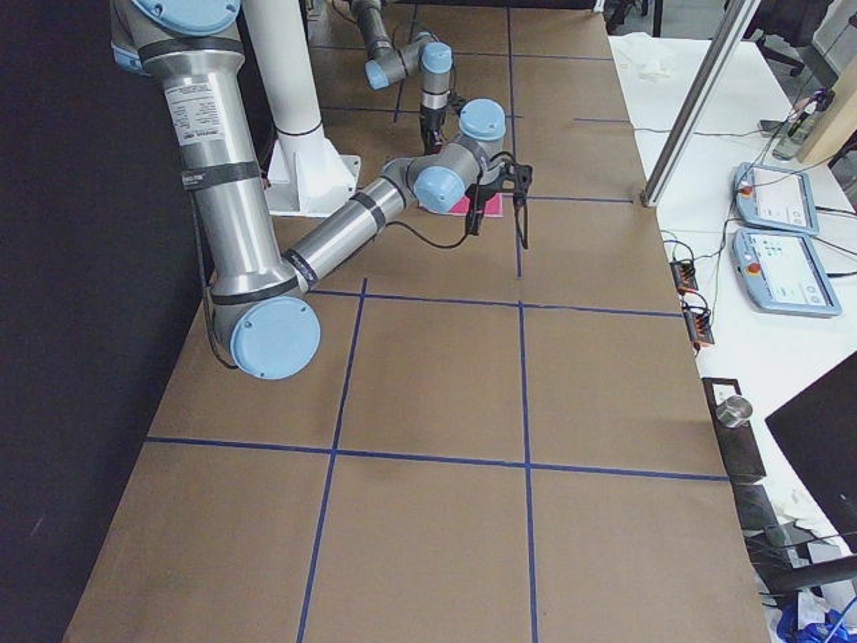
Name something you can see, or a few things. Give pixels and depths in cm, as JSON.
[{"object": "black monitor", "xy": [816, 433], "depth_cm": 89.0}, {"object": "black tray", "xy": [738, 452], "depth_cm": 106.1}, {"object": "aluminium frame post", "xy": [733, 24], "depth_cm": 102.4}, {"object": "metal cup", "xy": [735, 410], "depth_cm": 109.6}]
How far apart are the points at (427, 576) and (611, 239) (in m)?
0.98
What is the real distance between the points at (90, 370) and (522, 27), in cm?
200.8
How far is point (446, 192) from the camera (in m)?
0.80
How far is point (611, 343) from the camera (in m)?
1.18
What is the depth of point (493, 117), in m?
0.81
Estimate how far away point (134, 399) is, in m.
1.15
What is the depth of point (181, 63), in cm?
54.8
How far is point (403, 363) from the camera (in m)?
1.14
